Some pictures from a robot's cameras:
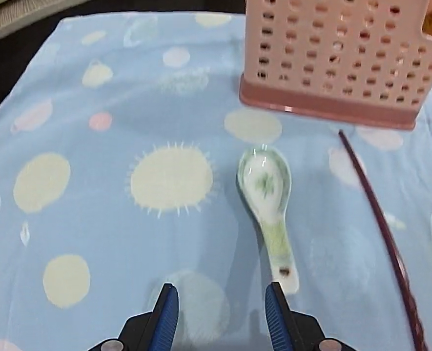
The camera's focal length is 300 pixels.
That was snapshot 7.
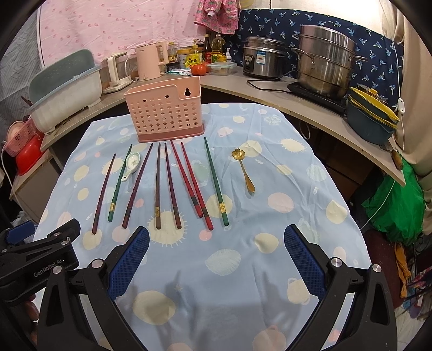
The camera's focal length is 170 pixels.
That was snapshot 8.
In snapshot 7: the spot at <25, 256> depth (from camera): 17.4 centimetres
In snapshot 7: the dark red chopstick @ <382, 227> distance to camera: 19.1 centimetres
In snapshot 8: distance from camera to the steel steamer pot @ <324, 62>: 43.3 centimetres
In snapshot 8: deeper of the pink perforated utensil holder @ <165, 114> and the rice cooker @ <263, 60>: the rice cooker
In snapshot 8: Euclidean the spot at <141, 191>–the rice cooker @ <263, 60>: 87.6 centimetres
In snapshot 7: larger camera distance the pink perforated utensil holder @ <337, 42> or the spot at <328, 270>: the pink perforated utensil holder @ <337, 42>
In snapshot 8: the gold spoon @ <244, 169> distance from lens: 32.7 centimetres
